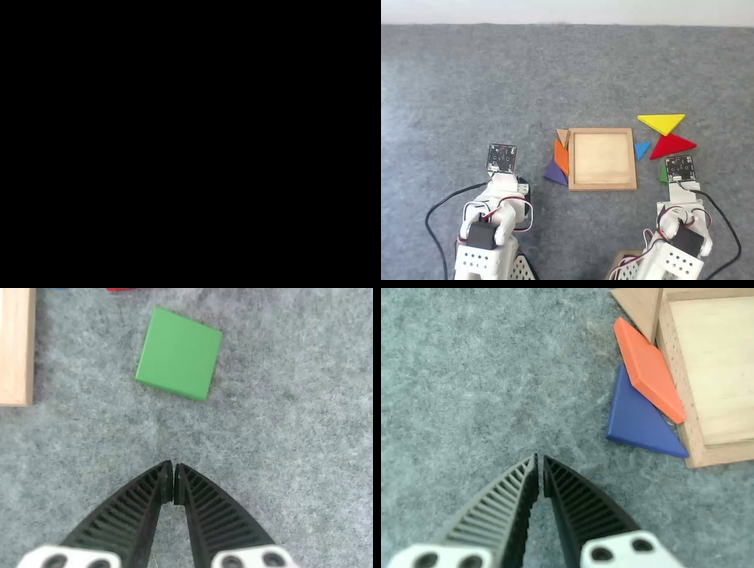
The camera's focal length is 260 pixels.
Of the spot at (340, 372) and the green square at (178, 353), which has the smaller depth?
the green square at (178, 353)
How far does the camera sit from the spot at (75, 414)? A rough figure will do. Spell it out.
one hundred twenty-one millimetres
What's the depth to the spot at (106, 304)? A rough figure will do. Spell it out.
one hundred twenty-seven millimetres
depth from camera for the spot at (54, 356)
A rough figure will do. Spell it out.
one hundred twenty millimetres
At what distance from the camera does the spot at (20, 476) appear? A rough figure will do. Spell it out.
one hundred fifteen millimetres
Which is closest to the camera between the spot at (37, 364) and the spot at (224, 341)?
the spot at (37, 364)
